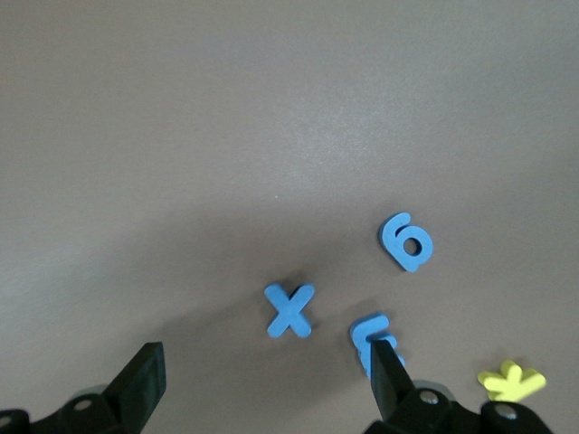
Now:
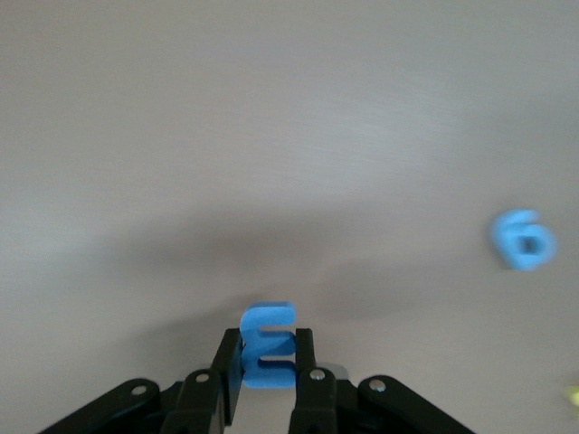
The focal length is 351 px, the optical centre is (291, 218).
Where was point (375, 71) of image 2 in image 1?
[277, 106]
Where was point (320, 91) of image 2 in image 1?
[230, 132]
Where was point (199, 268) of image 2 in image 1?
[146, 309]
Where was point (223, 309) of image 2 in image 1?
[174, 343]
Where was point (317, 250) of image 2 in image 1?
[251, 276]
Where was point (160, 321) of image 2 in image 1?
[119, 363]
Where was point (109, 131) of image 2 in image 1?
[43, 197]
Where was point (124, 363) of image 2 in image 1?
hidden
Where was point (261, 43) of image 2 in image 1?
[168, 97]
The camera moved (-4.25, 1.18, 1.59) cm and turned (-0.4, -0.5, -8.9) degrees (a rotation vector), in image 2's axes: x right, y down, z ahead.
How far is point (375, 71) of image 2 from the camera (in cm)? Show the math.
Same point in image 1: (277, 106)
Lens distortion: small
With the camera's turn undone = (277, 106) rotated by (0.4, 0.5, 8.9) degrees = (298, 103)
Parallax in x = 298 − 375 = -77 px
Pixels from centre = 298 − 291 = 7 px
Depth = (focal length × move right − pixels from centre × move ahead) / parallax = (351 × (-4.25) − 7 × 1.59) / (-77) = (-1491.75 − 11.13) / (-77) = -1502.88 / (-77) = 19.5 cm
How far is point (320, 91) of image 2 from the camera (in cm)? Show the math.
Same point in image 1: (230, 132)
Lens distortion: small
With the camera's turn undone = (230, 132) rotated by (0.4, 0.5, 8.9) degrees = (247, 121)
Parallax in x = 247 − 320 = -73 px
Pixels from centre = 247 − 291 = -44 px
Depth = (focal length × move right − pixels from centre × move ahead) / parallax = (351 × (-4.25) − (-44) × 1.59) / (-73) = (-1491.75 − (-69.96)) / (-73) = -1421.79 / (-73) = 19.5 cm
